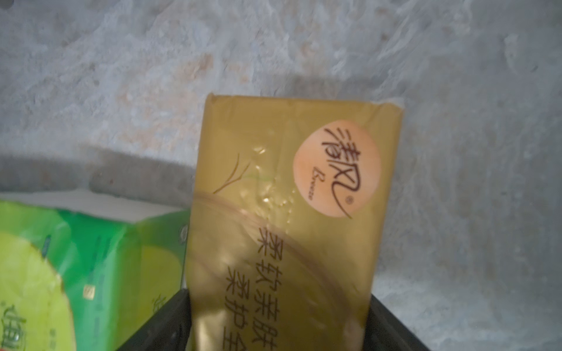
Operator: depth of point column 425, row 229
A: 23.3 centimeters B: 14.0 centimeters C: 38.9 centimeters
Robot: B
Operator: is the camera less than 30 centimeters away from point column 351, row 58
A: Yes B: No
Robot: A
Operator: Find the distance between point column 123, row 118 and point column 425, row 229.
A: 25.5 centimeters B: 14.9 centimeters C: 43.5 centimeters
Robot: A
Operator: What is the depth value of point column 123, row 118?
A: 3.7 centimeters B: 17.1 centimeters C: 7.9 centimeters D: 36.9 centimeters
Robot: B
Operator: Point column 318, row 130 vs point column 489, row 50: is the first one farther from the camera?
A: Yes B: No
Robot: B
Operator: If you measured from the camera, would point column 451, row 217 or point column 92, row 222 be closer?
A: point column 92, row 222 B: point column 451, row 217
Robot: A
Operator: What is the direct line distance between point column 451, row 217 and point column 489, row 50?
A: 10.8 centimeters B: 6.2 centimeters
Robot: A
